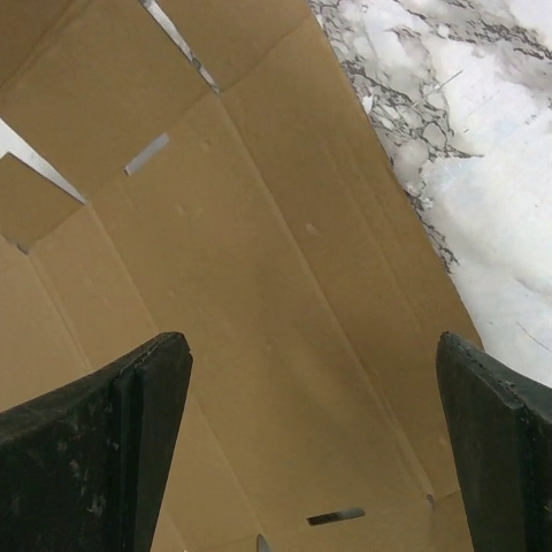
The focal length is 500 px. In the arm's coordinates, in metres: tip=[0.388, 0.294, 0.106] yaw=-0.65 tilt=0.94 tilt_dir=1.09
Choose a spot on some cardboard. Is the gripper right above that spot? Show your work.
Cardboard: at (245, 244)
Spot straight below the gripper: (345, 332)
Gap right in the picture ≈ -0.040 m
Gap up in the picture ≈ 0.036 m
Picture right, in the arm's axes = (cos(yaw), sin(yaw)) = (cos(-0.65), sin(-0.65)) = (0.796, -0.605)
Picture up, in the arm's axes = (-sin(yaw), cos(yaw)) = (0.605, 0.796)
Move = gap right * picture right + gap up * picture up = -0.040 * (0.796, -0.605) + 0.036 * (0.605, 0.796) = (-0.010, 0.053) m
Target = tip + move = (0.388, 0.294) + (-0.010, 0.053) = (0.378, 0.347) m
Distance to move = sqrt((-0.010)^2 + 0.053^2) = 0.054 m
Lined up (within 0.02 m)? 0.054 >= 0.02, so no
